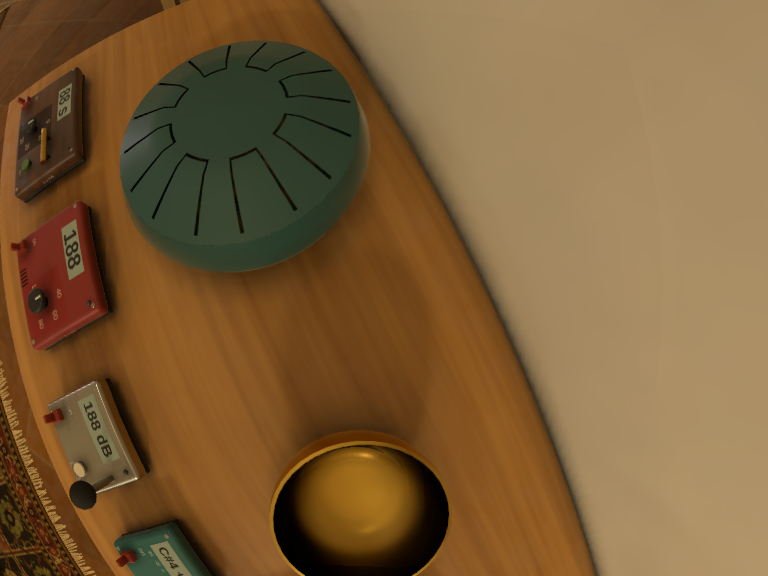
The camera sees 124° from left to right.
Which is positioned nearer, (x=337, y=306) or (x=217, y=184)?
(x=217, y=184)

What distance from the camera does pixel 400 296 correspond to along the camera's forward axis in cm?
39.3

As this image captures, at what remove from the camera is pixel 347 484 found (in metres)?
0.32

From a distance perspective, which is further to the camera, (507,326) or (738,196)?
(507,326)

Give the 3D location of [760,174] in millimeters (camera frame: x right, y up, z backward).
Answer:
(182, 55, -94)

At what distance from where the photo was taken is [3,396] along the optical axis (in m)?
0.79

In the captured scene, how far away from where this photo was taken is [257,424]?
1.125 feet

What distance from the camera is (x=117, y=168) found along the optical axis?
1.176ft

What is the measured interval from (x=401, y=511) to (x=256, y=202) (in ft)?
1.09

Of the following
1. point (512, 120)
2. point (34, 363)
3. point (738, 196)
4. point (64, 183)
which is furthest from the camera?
point (64, 183)

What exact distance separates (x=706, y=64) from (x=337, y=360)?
0.39m

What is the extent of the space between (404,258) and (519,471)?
0.989 feet

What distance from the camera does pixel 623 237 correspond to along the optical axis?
203mm

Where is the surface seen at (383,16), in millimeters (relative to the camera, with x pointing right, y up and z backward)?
(-1, 322, -335)

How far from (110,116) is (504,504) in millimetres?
759

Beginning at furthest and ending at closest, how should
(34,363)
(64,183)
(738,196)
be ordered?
(64,183) → (34,363) → (738,196)

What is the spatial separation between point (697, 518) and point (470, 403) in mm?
284

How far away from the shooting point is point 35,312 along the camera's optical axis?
26.2 centimetres

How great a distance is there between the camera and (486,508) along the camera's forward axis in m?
0.37

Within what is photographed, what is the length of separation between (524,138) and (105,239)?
47.1 centimetres

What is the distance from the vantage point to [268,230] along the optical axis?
11.19 inches

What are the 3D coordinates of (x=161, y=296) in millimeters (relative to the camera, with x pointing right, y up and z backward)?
(-251, -10, -347)

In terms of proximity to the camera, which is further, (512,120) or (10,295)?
(10,295)
